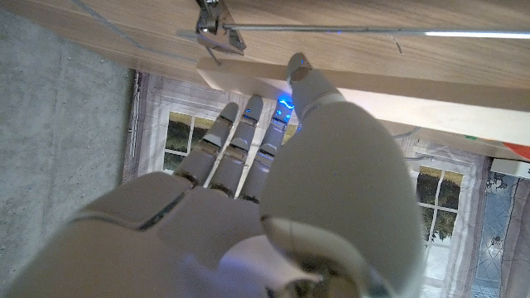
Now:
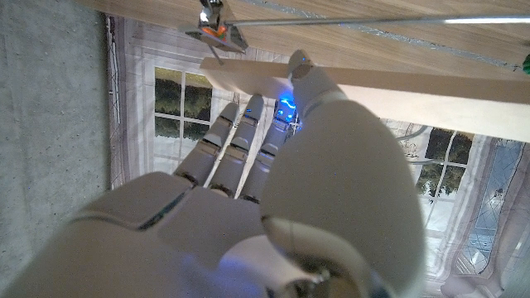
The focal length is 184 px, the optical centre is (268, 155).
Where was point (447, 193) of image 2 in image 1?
[441, 238]
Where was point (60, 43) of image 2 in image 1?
[97, 93]
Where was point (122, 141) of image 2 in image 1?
[133, 172]
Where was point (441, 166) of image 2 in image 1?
[432, 210]
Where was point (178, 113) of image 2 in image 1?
[185, 150]
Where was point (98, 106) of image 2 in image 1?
[117, 141]
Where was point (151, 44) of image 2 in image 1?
[168, 93]
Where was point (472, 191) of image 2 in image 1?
[467, 238]
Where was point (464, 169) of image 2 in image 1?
[455, 214]
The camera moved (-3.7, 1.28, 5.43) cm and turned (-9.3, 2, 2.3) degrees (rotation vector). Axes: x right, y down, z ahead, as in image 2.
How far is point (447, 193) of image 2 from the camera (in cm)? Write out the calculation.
Match in image 1: (441, 238)
Lens distortion: small, but non-square pixels can throw off triangulation
Depth by eye: about 65.8 cm
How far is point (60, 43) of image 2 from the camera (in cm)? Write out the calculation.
Match in image 1: (97, 93)
Lens distortion: small, but non-square pixels can throw off triangulation
Depth by eye: about 43.3 cm
